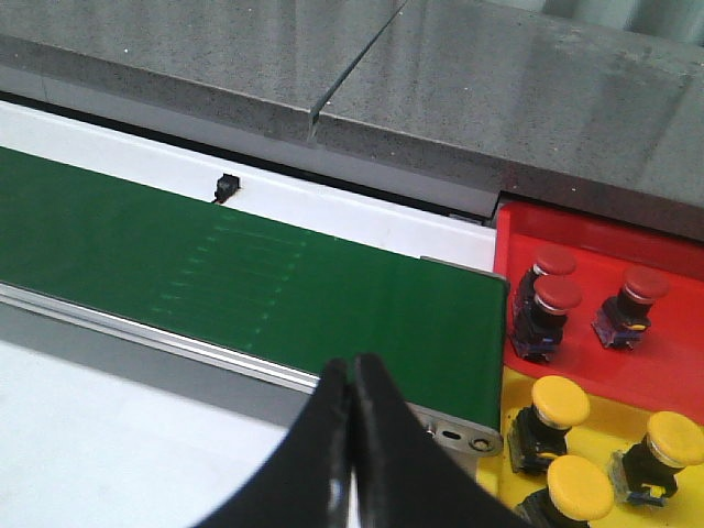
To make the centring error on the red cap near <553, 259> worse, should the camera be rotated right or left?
Left.
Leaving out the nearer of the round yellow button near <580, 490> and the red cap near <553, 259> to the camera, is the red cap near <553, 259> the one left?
Yes.
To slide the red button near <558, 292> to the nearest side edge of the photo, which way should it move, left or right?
Right.
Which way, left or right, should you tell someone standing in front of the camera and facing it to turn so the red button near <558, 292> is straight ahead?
Left.
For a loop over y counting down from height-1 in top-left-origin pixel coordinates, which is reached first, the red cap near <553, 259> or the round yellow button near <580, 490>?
The round yellow button.
